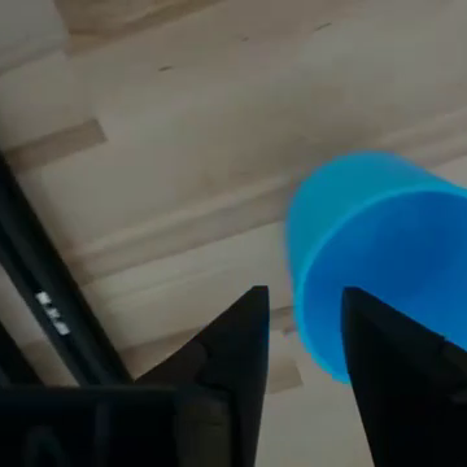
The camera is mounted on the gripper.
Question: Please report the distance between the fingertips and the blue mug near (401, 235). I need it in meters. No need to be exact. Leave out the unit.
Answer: 0.14

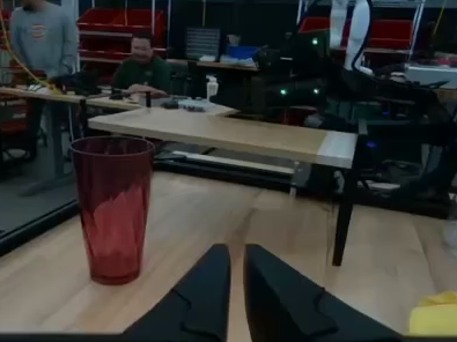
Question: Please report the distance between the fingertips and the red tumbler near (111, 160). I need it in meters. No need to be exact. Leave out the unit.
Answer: 0.29

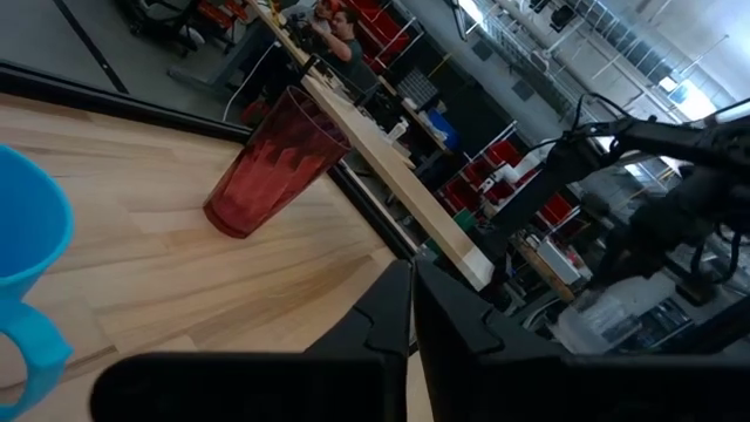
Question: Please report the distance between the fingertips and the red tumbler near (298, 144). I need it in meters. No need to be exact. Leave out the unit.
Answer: 0.29

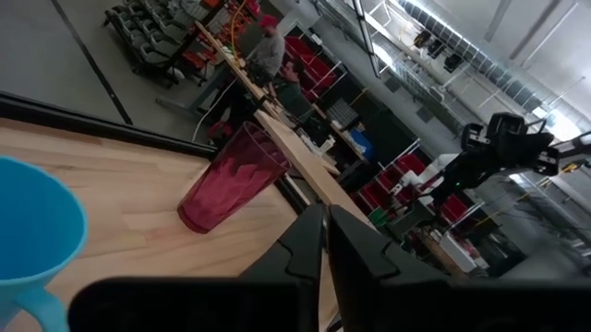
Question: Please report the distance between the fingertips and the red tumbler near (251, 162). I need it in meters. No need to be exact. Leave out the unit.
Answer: 0.29

